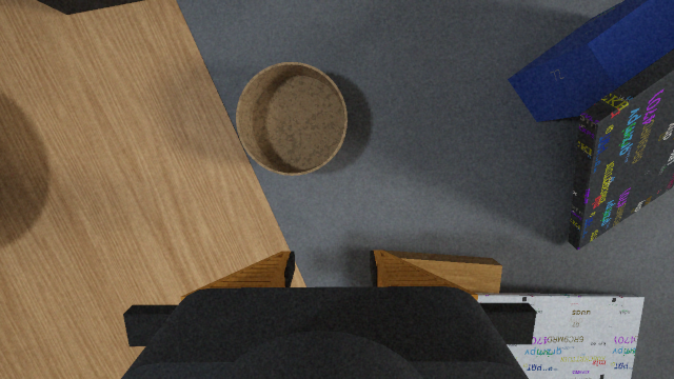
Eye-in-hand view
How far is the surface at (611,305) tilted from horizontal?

9 degrees

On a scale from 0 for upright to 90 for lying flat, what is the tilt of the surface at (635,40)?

90 degrees

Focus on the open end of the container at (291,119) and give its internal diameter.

55 mm

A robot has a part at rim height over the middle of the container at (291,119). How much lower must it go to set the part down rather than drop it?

25 mm

